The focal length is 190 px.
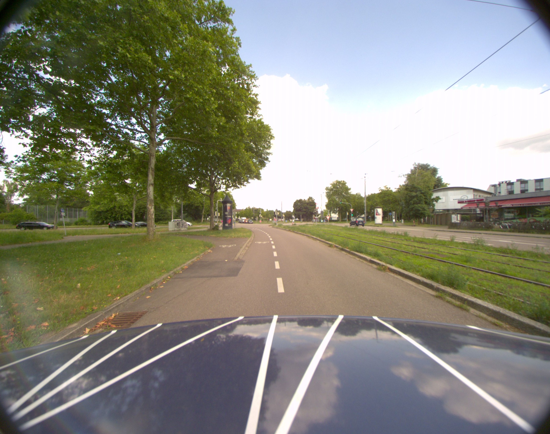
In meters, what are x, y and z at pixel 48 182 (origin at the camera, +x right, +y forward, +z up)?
(-33.13, 28.16, 5.33)

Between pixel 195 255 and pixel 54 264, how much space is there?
13.5 feet

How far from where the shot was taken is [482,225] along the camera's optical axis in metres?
22.2

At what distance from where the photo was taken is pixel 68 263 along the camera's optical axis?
631cm

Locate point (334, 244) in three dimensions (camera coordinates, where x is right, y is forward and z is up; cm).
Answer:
(320, 1062, -138)

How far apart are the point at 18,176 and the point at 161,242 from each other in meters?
32.8

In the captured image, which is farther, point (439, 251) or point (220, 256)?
point (439, 251)

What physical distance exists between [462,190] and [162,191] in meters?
66.8

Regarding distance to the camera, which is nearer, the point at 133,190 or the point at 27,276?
the point at 27,276

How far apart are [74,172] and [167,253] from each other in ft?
109

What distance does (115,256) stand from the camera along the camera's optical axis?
7.38m

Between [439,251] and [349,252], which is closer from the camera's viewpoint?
[349,252]

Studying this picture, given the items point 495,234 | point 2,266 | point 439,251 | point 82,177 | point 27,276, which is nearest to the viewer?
point 27,276

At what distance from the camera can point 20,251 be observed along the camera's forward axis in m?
9.64

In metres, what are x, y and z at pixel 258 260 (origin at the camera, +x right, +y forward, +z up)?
(-0.73, 7.84, -1.66)

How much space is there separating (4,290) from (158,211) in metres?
58.9

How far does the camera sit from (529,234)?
712 inches

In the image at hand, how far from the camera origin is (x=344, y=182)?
3132 inches

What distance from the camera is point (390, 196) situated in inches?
2460

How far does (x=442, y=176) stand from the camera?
5624 cm

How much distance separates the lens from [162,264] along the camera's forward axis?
644cm

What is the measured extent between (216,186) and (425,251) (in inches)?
948

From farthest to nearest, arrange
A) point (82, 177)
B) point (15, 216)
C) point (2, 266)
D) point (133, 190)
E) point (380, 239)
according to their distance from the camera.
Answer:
point (15, 216) → point (82, 177) → point (133, 190) → point (380, 239) → point (2, 266)
